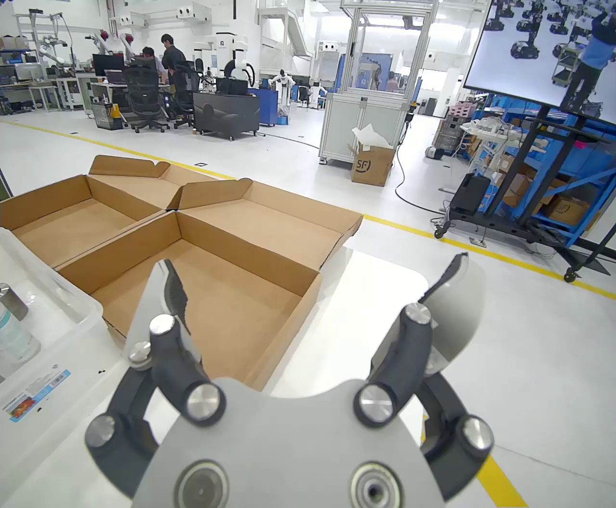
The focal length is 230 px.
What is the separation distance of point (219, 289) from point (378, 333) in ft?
0.89

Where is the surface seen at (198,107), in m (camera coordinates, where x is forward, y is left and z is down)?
(3.309, 1.485, -2.022)

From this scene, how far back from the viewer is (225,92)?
3328mm

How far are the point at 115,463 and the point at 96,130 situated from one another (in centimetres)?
472.7

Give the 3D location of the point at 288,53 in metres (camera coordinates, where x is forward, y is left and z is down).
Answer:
(5.922, 0.296, -5.110)

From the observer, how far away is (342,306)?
393 millimetres

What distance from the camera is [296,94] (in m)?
6.11

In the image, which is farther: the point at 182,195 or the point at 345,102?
the point at 345,102

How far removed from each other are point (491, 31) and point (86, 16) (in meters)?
7.68

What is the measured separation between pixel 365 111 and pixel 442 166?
1.87m

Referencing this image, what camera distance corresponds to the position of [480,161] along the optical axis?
2.21 meters

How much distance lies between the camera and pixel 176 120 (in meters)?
3.82

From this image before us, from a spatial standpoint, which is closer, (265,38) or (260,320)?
(260,320)

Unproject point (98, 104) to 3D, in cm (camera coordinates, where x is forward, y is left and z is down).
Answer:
(318.7, 293.9, -207.0)

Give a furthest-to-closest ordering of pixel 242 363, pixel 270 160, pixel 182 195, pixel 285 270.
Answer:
pixel 270 160, pixel 182 195, pixel 285 270, pixel 242 363

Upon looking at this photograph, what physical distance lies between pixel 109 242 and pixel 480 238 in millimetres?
2326

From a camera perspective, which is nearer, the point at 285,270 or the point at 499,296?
the point at 285,270

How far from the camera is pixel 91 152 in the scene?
8.099 ft

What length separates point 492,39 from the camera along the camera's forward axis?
4.093 ft

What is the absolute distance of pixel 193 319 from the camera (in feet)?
1.13

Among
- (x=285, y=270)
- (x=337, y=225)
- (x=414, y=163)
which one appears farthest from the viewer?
(x=414, y=163)

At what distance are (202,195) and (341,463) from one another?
52.5 centimetres

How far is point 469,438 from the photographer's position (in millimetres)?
60
